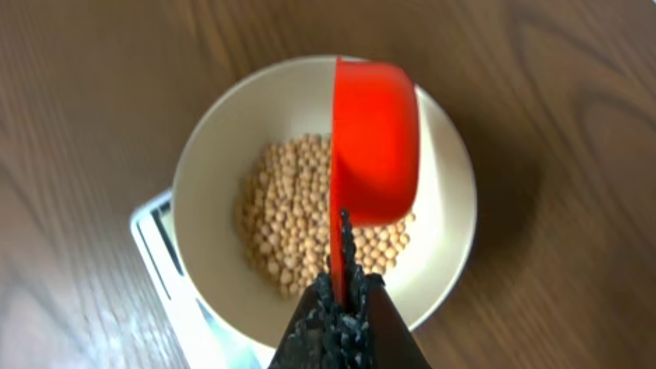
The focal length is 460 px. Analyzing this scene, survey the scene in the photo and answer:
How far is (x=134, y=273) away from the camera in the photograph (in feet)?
1.157

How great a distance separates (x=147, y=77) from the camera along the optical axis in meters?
0.390

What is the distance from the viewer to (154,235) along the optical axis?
1.120 ft

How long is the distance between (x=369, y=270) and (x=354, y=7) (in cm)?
23.1

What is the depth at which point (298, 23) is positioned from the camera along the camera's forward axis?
0.392m

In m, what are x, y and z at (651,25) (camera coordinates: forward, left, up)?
(0.367, -0.270, 0.133)

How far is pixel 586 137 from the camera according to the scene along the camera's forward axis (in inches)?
13.75

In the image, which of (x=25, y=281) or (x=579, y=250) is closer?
(x=579, y=250)

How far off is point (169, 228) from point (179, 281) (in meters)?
0.040

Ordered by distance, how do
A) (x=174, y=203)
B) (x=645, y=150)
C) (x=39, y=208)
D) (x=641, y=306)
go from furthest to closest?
(x=39, y=208)
(x=645, y=150)
(x=641, y=306)
(x=174, y=203)

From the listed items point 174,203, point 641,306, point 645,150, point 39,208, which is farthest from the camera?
point 39,208

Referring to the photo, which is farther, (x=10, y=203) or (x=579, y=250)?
(x=10, y=203)

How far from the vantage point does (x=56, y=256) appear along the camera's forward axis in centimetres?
36.0

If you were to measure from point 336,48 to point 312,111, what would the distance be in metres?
0.104

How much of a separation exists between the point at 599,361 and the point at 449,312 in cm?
10.4

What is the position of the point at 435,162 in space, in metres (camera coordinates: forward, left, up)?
(0.271, -0.065, 0.013)

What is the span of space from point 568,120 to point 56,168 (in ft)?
1.375

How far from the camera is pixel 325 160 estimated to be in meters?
0.315

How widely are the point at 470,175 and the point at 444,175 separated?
2.4 centimetres

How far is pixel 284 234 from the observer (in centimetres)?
30.1

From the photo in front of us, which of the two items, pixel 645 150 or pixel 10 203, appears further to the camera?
pixel 10 203

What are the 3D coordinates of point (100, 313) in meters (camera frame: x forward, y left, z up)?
(0.348, 0.172, -0.097)

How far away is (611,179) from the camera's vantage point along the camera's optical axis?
1.117ft
